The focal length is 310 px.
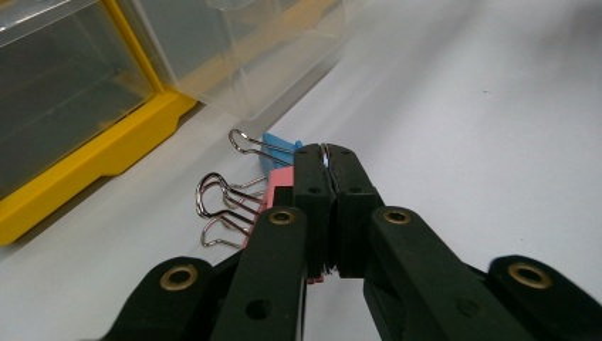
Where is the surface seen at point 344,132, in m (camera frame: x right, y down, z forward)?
(0.029, -0.025, 0.204)

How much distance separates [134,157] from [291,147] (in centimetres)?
11.1

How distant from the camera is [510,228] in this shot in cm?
14.5

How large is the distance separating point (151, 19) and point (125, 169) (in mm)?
100

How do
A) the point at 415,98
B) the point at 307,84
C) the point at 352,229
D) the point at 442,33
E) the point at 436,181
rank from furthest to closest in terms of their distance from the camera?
the point at 442,33 → the point at 307,84 → the point at 415,98 → the point at 436,181 → the point at 352,229

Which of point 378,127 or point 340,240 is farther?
point 378,127

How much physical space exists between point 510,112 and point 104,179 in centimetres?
27.0

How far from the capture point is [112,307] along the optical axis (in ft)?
0.48

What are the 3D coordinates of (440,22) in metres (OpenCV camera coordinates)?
(0.130, -0.138, 0.284)

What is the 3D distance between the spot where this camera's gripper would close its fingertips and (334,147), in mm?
21

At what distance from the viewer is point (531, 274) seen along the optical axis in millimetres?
60

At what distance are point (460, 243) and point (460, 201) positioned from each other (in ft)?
0.08

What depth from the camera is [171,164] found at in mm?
208

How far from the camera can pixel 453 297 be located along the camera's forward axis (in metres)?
0.05

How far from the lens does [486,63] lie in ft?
0.77

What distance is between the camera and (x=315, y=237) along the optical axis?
0.09 m

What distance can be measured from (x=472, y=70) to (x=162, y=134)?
23.3cm

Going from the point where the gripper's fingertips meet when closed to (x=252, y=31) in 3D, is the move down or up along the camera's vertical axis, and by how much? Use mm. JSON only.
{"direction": "up", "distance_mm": 73}

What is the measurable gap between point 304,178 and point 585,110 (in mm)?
200

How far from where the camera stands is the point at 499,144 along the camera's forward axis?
0.588ft

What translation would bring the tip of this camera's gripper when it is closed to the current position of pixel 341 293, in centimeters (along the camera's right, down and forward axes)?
(0.8, 5.2, 2.5)

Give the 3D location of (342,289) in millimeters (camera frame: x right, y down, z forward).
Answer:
(19, 53, 137)

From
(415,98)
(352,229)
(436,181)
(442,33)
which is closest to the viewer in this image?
(352,229)

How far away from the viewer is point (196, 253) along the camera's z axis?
0.16 m

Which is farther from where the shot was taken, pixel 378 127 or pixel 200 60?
pixel 378 127

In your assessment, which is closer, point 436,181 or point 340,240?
point 340,240

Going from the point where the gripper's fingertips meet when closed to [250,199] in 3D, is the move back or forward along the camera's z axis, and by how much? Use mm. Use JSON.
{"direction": "forward", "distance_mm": 63}
